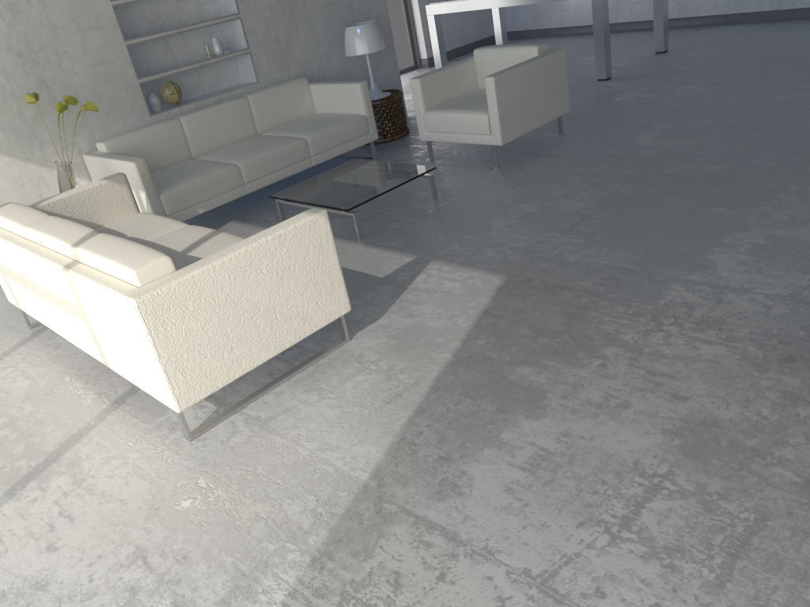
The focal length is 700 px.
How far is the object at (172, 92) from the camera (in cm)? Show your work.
Opposite edges: (171, 81), (171, 105)
Actual size ≈ 17.6 cm
Apparent size = 105 - 81 = 24 px
Depth = focal length × actual size / apparent size = 700 × 17.6 / 24 = 513.3 cm
